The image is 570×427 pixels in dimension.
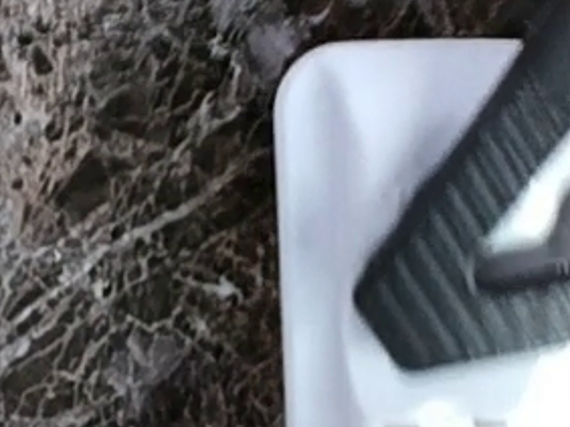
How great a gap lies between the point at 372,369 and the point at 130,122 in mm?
69

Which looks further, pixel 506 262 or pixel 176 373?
pixel 176 373

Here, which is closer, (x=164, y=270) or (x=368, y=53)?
(x=368, y=53)

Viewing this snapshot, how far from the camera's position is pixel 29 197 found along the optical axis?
0.412ft

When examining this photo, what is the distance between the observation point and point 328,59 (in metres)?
0.096

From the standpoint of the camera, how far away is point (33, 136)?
126mm

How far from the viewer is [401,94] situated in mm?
93

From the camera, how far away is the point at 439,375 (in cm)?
9.4

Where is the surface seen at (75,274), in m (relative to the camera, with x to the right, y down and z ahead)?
(-0.040, 0.011, 0.128)

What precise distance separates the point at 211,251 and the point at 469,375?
0.061 m

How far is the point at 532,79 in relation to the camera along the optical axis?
0.079 metres

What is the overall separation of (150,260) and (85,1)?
2.10 inches

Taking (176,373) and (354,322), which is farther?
(176,373)

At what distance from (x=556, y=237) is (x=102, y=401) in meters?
0.089

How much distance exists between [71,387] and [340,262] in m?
0.064

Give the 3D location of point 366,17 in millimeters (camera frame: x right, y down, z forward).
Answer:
(18, -44, 151)

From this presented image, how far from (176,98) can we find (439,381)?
0.249ft

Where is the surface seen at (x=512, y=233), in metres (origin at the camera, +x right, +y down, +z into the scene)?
(0.030, 0.002, 0.089)

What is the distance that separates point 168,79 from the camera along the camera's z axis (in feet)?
0.444

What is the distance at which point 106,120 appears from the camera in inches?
5.16

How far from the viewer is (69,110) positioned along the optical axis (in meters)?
0.129
